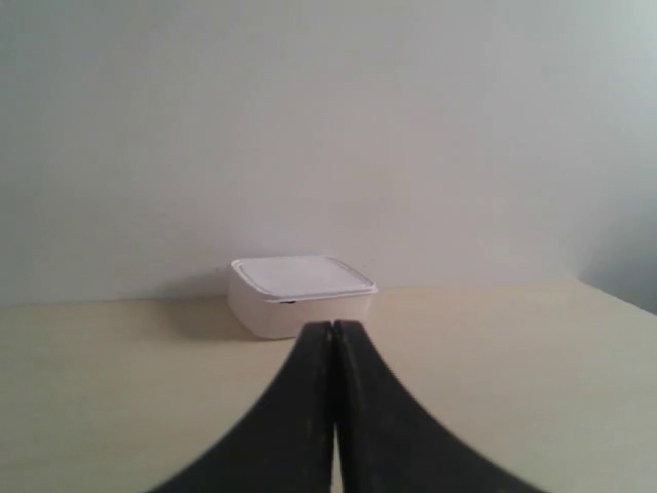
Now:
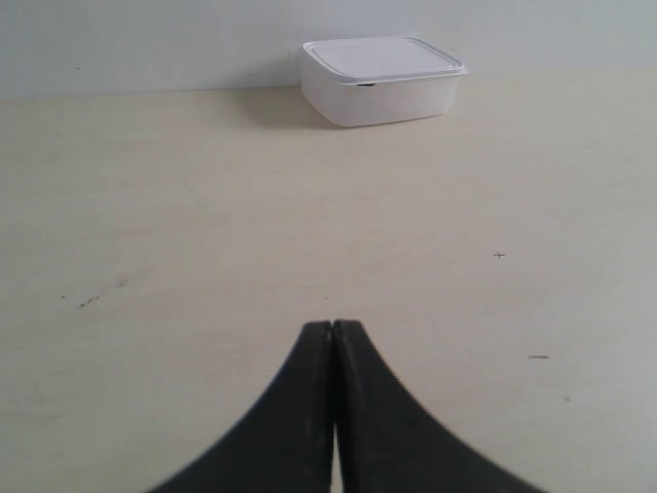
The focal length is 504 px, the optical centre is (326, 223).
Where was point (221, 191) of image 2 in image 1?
[137, 414]
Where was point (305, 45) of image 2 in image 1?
[233, 263]
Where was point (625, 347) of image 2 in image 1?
out of view
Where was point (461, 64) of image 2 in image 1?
[372, 283]
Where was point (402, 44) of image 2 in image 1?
[321, 263]
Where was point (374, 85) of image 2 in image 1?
[295, 303]
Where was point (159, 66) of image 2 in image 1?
[90, 279]
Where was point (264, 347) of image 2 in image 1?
out of view
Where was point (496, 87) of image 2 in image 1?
[405, 300]
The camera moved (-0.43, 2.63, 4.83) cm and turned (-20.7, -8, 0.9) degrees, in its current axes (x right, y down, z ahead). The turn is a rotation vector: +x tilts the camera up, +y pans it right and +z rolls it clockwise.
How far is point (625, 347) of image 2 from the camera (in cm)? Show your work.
Match in image 1: out of view, so can't triangulate
Depth ≈ 34.9 cm
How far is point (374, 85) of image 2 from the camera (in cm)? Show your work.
Match in image 1: (295, 303)
Lens distortion: small
Without the rotation = (295, 303) rotated by (20.7, 8, -0.9) degrees = (366, 118)
Parallax in y = 118 − 85 = 33 px
Pixels from centre = 118 − 223 = -105 px
Depth = (focal length × move down − pixels from centre × move ahead) ÷ parallax = (504 × 2.63 − (-105) × 4.83) ÷ 33 = (1325.52 − (-507.15)) ÷ 33 = 1832.67 ÷ 33 = 55.5 cm
